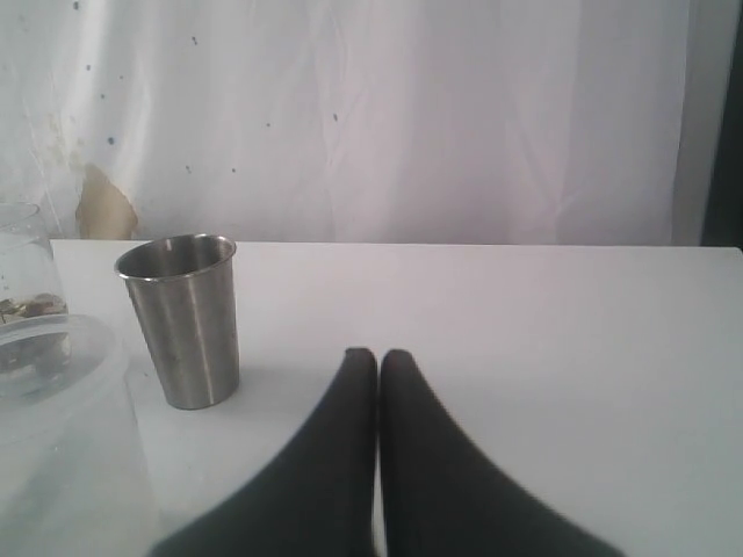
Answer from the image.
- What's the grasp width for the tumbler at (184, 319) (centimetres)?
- 6.7 cm
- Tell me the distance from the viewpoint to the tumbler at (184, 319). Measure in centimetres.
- 38.4 cm
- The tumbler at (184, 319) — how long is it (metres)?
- 0.130 m
